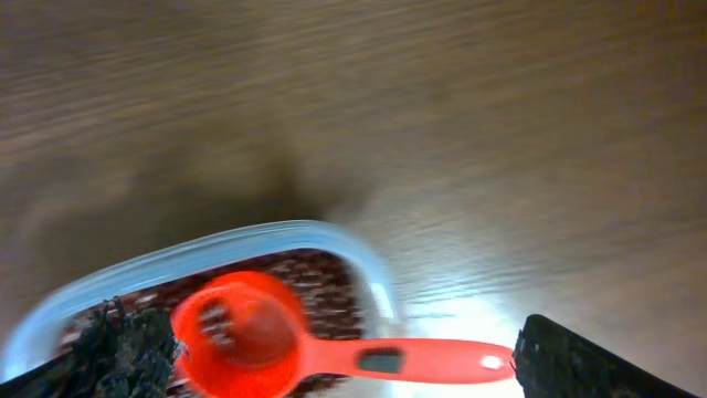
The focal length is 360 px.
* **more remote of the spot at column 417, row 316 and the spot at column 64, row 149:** the spot at column 417, row 316
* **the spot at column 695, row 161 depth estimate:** 262 millimeters
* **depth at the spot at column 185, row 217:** 210 millimeters
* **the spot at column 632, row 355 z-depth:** 277 millimeters
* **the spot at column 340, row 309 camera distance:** 198 millimeters
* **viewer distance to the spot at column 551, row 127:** 240 millimeters
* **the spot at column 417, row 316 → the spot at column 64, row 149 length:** 233 millimeters
